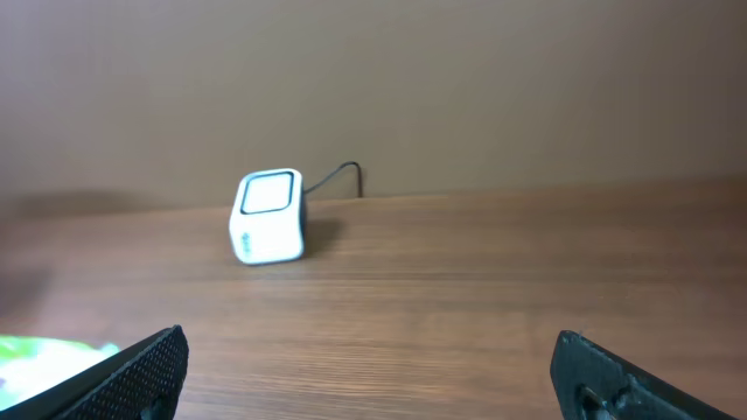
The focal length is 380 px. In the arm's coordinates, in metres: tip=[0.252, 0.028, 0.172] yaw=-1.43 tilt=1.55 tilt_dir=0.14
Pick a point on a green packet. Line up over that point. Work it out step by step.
Green packet: pixel (40, 361)
Going straight down, the gripper lands: below the image
Offset right in the image ~ -0.314 m
Offset up in the image ~ 0.169 m
Image right, in the arm's axes = (cos(yaw), sin(yaw)) = (cos(-1.43), sin(-1.43)) = (0.140, -0.990)
Image up, in the arm's axes = (-sin(yaw), cos(yaw)) = (0.990, 0.140)
Move = offset right * image right + offset up * image up = -0.314 * (0.140, -0.990) + 0.169 * (0.990, 0.140) = (0.123, 0.335) m
Target = tip + move = (0.252, 0.028) + (0.123, 0.335) = (0.375, 0.363) m
Distance to move = sqrt(0.123**2 + 0.335**2) = 0.357 m
Already lined up (within 0.02 m)? 0.357 >= 0.02, so no
